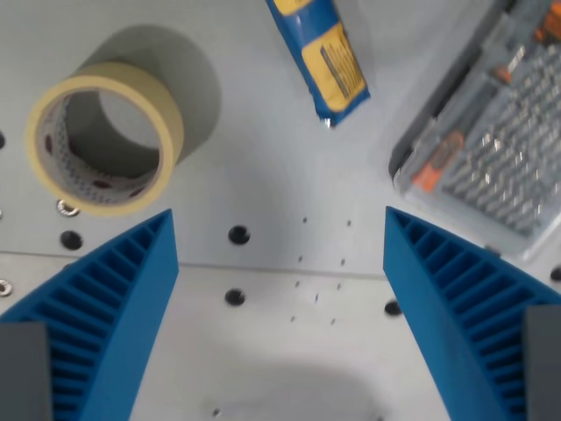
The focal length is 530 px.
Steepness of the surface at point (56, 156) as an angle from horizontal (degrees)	88°
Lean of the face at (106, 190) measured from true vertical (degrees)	1°
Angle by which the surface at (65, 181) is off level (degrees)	86°
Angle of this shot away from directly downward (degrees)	24°
